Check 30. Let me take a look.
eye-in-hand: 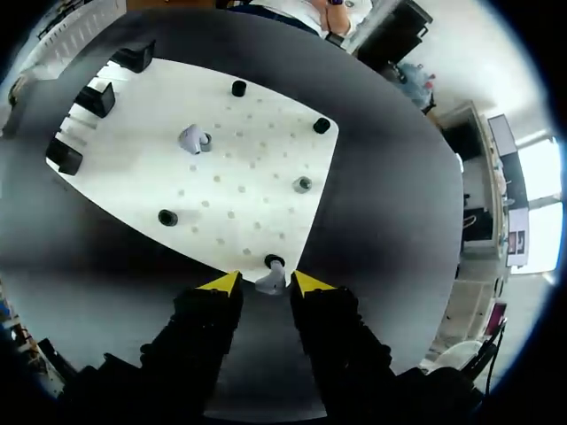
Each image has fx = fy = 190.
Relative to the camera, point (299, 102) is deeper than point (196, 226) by 4.1 centimetres.
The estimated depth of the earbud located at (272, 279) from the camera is 10.1 centimetres.
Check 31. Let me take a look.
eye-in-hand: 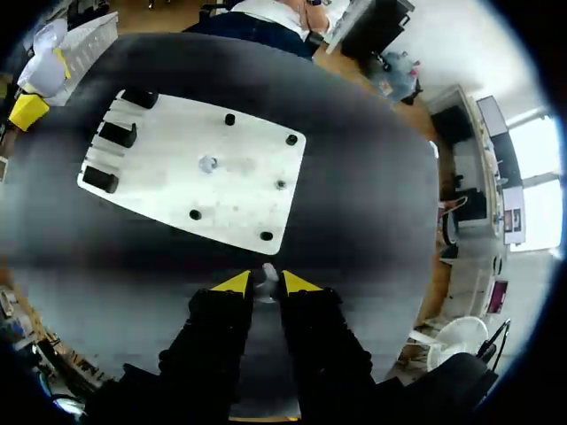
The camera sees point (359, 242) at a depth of 24.6 centimetres.
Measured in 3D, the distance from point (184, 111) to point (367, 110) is 30.6 centimetres.
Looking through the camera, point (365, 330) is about 23.5 centimetres away.
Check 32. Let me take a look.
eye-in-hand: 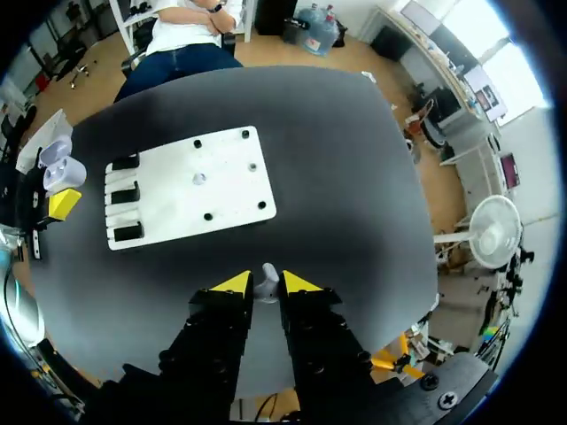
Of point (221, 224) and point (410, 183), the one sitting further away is point (410, 183).
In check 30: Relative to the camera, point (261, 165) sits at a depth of 14.1 centimetres.
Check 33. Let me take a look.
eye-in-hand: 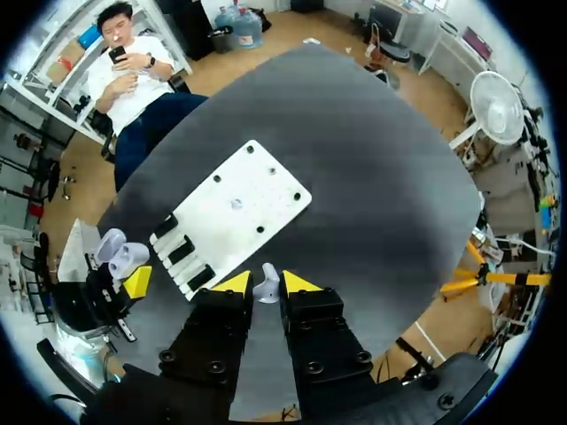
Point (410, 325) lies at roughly 24.3 centimetres from the camera.
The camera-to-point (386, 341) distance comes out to 24.5 centimetres.
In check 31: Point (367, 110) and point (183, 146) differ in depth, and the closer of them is point (183, 146).
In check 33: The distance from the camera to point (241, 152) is 33.5 centimetres.
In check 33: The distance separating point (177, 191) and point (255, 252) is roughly 19.9 centimetres.
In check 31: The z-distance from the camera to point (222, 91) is 22.0 centimetres.
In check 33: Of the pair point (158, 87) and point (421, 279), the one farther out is point (158, 87).
